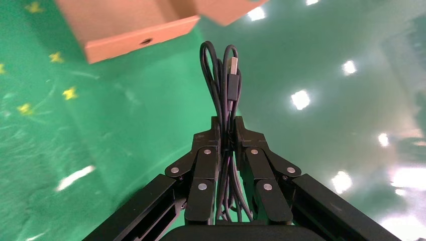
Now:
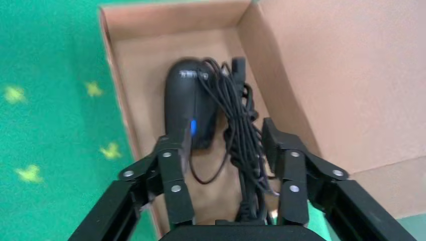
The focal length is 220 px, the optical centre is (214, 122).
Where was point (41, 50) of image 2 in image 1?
out of view
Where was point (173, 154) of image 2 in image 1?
on the gripper
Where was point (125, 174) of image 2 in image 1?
on the gripper
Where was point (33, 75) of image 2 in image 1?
out of view
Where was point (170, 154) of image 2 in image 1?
on the gripper
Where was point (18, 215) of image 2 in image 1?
out of view
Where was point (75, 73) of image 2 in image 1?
out of view
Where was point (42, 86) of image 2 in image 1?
out of view
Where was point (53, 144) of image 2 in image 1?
out of view
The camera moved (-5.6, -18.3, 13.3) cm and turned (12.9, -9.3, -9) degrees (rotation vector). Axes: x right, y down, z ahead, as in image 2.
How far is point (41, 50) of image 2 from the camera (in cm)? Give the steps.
Same point in image 1: out of view, so can't triangulate
Depth ~ 25.6 cm
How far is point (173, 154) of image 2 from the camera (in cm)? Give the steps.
Same point in image 1: it moves with the camera, so can't triangulate
Depth ~ 11.8 cm
